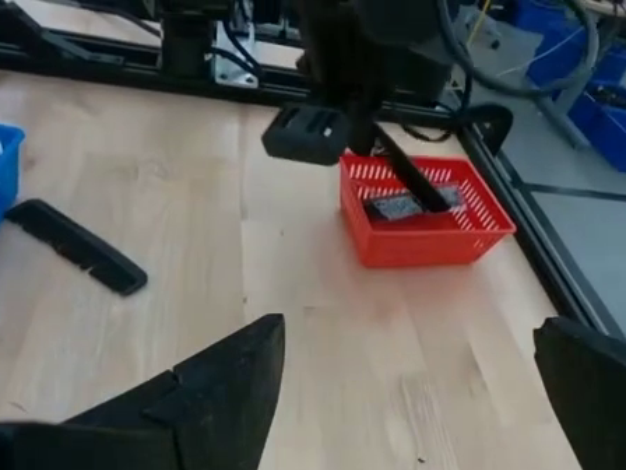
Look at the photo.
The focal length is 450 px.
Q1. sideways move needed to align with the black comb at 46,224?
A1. 25.8 cm to the left

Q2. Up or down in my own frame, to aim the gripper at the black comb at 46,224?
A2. down

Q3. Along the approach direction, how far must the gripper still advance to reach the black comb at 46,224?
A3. around 23.8 cm

